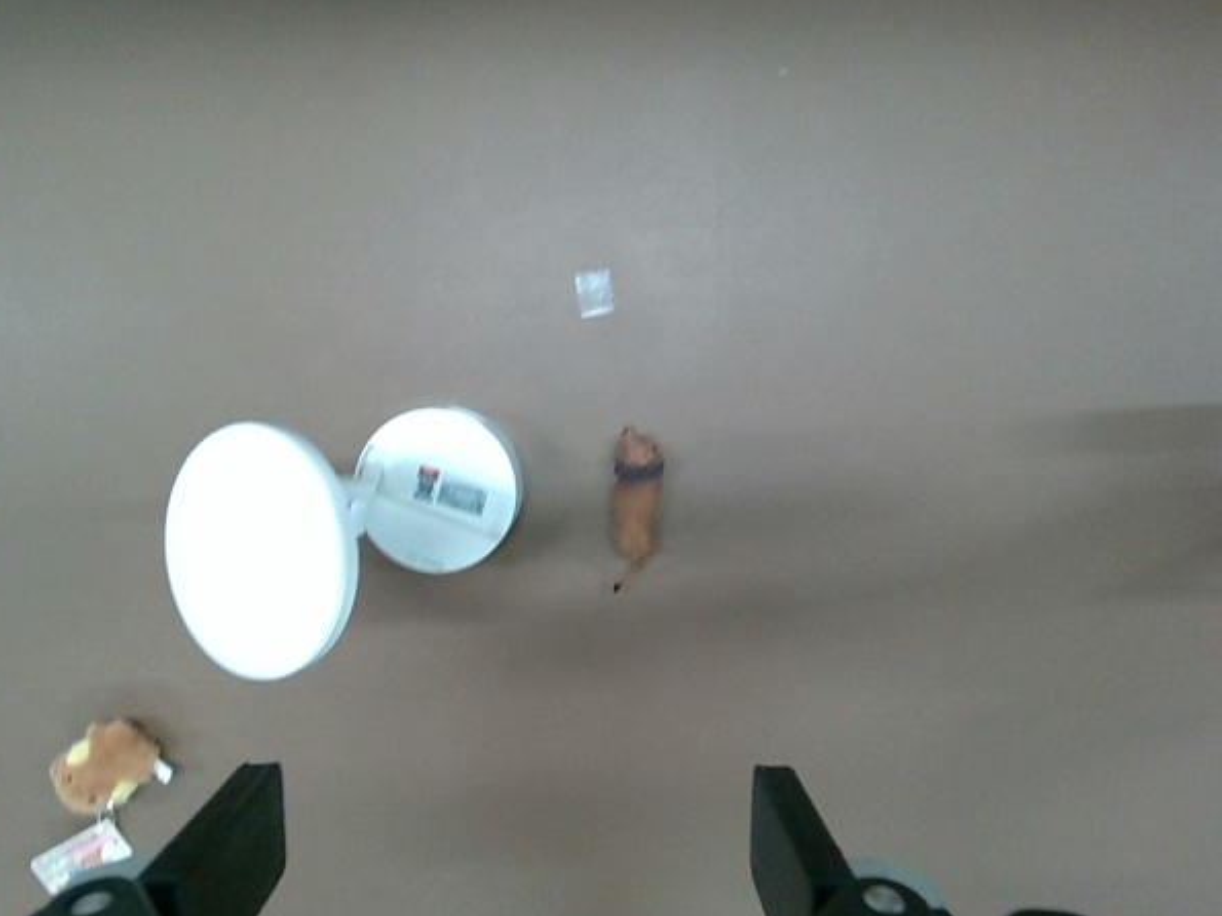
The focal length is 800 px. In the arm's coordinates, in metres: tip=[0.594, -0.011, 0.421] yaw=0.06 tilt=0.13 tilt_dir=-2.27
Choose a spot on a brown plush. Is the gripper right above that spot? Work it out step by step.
Brown plush: at (639, 463)
Going straight down, the gripper lands at: (608, 462)
Offset right in the image ≈ 0.024 m
Offset up in the image ≈ 0.011 m
Image right, in the arm's axes = (cos(yaw), sin(yaw)) = (cos(0.06), sin(0.06)) = (0.998, 0.060)
Image up, in the arm's axes = (-sin(yaw), cos(yaw)) = (-0.060, 0.998)
Move = offset right × image right + offset up × image up = 0.024 × (0.998, 0.060) + 0.011 × (-0.060, 0.998) = (0.023, 0.012) m
Goal = tip + move = (0.594, -0.011) + (0.023, 0.012) = (0.617, 0.001) m
Length of the move = √(0.023² + 0.012²) = 0.026 m
Lined up (within 0.02 m)? 0.026 ≥ 0.02, so no
